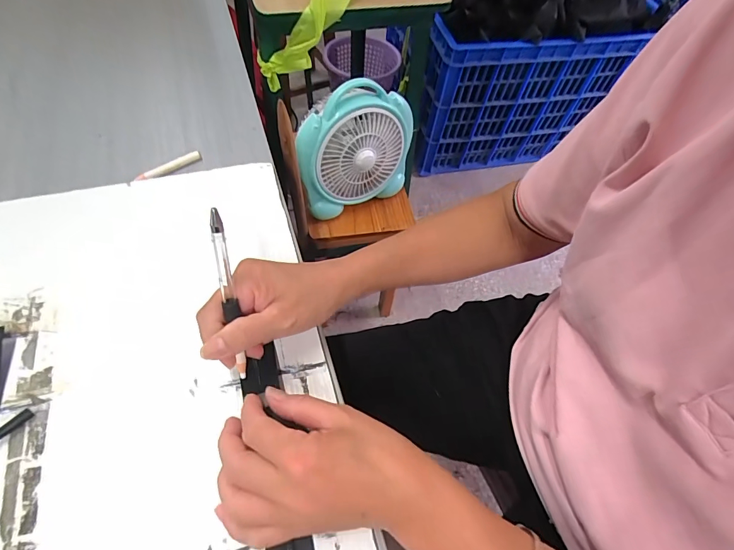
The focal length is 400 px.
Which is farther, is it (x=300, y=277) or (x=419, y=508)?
(x=300, y=277)

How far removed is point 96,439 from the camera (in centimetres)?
29.5

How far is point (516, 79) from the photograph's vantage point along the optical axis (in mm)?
1229

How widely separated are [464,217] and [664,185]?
182mm

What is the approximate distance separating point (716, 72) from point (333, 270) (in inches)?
10.32

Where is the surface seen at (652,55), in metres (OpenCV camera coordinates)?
(0.180, -0.138, 0.251)

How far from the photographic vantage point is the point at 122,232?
0.39 metres

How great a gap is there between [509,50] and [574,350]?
1.10 metres

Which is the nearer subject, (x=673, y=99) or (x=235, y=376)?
(x=673, y=99)

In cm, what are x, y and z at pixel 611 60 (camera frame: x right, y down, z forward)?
(76.7, -67.2, 124.9)

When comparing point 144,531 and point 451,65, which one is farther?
point 451,65

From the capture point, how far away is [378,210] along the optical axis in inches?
32.94

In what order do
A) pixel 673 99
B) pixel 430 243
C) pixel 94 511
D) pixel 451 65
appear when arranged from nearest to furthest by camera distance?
pixel 673 99
pixel 94 511
pixel 430 243
pixel 451 65

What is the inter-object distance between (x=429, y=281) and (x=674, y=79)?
0.23 m

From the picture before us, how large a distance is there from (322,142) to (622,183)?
51.8 cm

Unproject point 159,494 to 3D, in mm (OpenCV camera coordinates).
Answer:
(-147, 156, 283)

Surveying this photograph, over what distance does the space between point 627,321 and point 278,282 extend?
24.2 cm

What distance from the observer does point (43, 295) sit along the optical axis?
347mm

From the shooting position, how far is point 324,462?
0.783 ft

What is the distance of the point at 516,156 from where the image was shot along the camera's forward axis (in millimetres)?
1527

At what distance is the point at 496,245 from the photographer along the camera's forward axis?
394 mm

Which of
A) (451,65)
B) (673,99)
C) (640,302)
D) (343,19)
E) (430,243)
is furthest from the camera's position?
(451,65)

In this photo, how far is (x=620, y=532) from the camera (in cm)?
26.8
